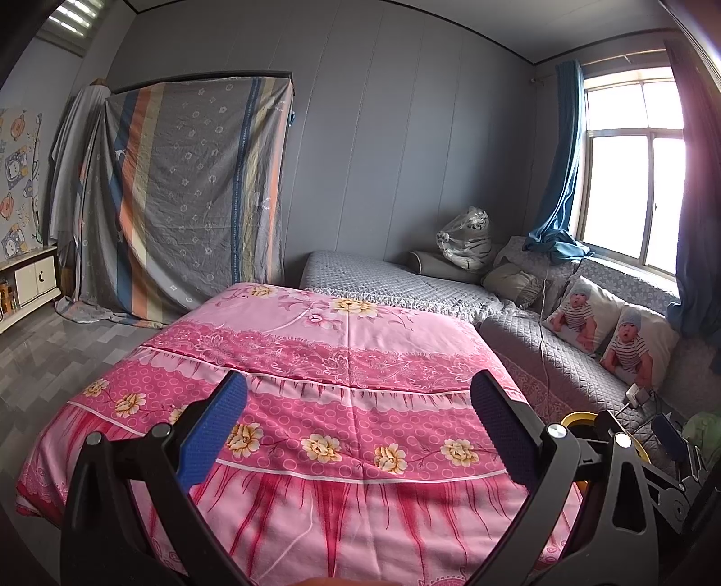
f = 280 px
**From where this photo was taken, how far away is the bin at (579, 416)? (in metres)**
0.395 m.

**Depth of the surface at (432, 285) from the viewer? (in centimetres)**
172.7 cm.

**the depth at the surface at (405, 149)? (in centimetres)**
198.0 cm.

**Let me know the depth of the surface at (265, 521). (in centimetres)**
16.8 cm.

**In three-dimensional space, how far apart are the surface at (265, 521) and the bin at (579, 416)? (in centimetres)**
58.2 cm.

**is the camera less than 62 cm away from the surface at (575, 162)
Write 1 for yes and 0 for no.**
0

